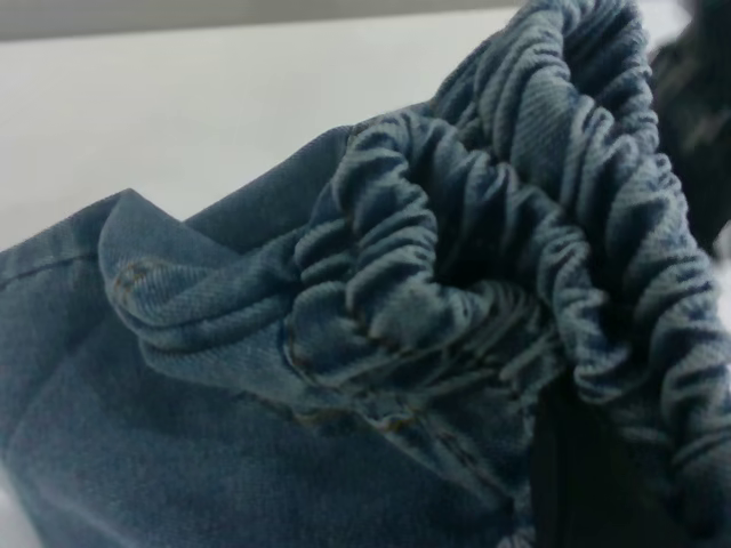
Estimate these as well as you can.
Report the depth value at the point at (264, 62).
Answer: 44 centimeters
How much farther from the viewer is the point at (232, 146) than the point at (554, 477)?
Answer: 30 centimeters
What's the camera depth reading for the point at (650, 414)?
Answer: 10 centimeters
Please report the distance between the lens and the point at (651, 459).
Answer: 10 centimeters
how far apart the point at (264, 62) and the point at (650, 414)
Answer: 38 centimeters
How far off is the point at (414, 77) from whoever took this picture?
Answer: 49 centimeters
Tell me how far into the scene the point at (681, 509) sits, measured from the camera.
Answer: 11 centimeters
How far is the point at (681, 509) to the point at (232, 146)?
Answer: 34 centimeters
